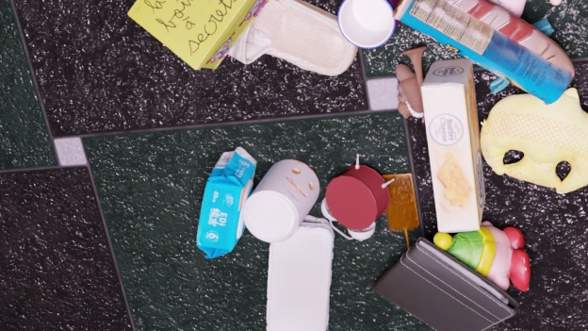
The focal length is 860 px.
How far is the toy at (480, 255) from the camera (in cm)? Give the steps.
Edges: (437, 232), (527, 290)
Real size: about 14.6 cm
Apparent size = sqrt((527 - 437)^2 + (290 - 232)^2) = 107 px
Depth = focal length * real size / apparent size = 860 * 14.6 / 107 = 117.3 cm
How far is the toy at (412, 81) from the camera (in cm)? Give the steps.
Edges: (411, 48), (409, 116)
Real size: about 9.2 cm
Apparent size = sqrt((411 - 409)^2 + (116 - 48)^2) = 68 px
Depth = focal length * real size / apparent size = 860 * 9.2 / 68 = 116.4 cm
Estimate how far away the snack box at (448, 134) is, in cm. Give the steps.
Edges: (445, 60), (461, 231)
Real size: about 22.8 cm
Apparent size = sqrt((461 - 445)^2 + (231 - 60)^2) = 172 px
Depth = focal length * real size / apparent size = 860 * 22.8 / 172 = 114.0 cm
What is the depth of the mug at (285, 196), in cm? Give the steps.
Edges: (307, 164), (255, 236)
Real size: about 12.5 cm
Apparent size = sqrt((307 - 255)^2 + (236 - 164)^2) = 89 px
Depth = focal length * real size / apparent size = 860 * 12.5 / 89 = 120.8 cm
